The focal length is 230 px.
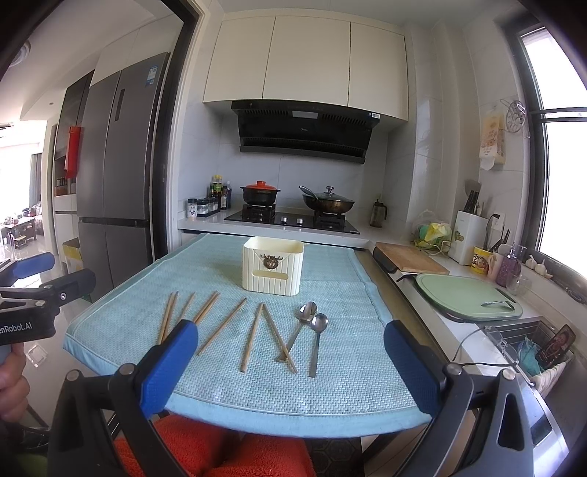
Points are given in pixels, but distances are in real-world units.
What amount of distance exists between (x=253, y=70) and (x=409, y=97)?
3.144 feet

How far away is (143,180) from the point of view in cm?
101.3

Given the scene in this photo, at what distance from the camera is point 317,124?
4.172 ft

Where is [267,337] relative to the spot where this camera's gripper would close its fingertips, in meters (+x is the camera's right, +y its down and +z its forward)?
(-0.047, 0.136, 0.312)

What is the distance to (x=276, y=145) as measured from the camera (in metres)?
1.423

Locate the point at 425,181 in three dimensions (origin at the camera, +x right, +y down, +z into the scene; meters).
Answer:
(0.752, -0.402, 1.048)

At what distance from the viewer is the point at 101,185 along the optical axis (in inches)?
41.04

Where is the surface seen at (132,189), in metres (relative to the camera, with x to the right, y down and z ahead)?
(-0.907, -0.372, 1.035)

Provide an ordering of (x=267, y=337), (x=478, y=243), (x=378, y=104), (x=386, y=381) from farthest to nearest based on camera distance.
(x=378, y=104) > (x=478, y=243) > (x=267, y=337) > (x=386, y=381)

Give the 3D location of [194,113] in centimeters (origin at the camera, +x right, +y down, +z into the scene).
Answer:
(-55.6, -81.5, 104.3)

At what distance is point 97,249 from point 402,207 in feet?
6.754

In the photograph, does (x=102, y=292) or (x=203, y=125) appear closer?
(x=203, y=125)

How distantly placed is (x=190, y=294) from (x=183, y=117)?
97.0 centimetres

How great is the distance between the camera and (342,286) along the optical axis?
69.5cm

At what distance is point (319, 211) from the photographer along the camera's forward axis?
1.310 m

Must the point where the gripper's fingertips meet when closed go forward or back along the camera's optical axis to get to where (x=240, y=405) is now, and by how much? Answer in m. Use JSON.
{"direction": "forward", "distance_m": 0.148}

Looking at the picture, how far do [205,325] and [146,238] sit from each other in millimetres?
954

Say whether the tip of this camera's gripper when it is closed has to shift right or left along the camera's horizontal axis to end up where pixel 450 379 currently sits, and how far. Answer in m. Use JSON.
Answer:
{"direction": "right", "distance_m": 0.058}

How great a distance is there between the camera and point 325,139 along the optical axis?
1343 millimetres

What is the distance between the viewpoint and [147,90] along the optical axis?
2.768 ft

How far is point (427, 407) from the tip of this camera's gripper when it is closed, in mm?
90

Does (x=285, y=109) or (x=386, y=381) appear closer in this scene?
(x=386, y=381)

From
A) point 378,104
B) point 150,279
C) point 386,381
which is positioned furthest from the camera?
point 378,104

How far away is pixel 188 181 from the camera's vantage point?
1180 millimetres

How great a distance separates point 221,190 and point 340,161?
0.886m

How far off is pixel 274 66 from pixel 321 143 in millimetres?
614

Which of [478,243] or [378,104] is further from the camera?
[378,104]
